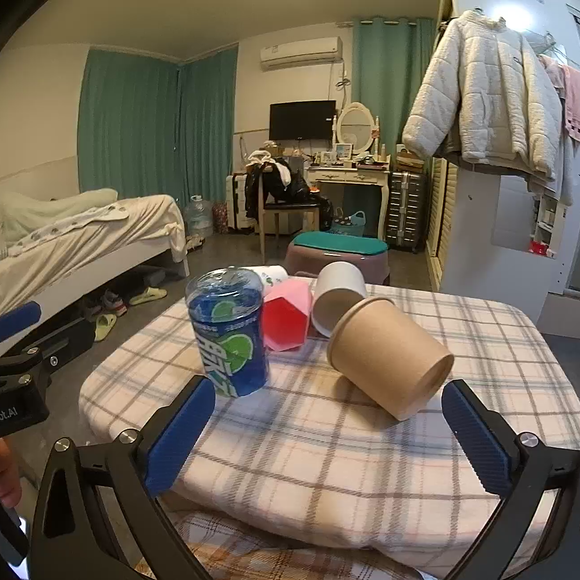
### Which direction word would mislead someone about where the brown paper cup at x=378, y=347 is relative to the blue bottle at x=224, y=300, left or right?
Left.

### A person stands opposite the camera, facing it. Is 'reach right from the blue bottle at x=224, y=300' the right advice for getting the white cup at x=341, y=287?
No.

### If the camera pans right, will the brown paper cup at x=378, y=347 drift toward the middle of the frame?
Yes.

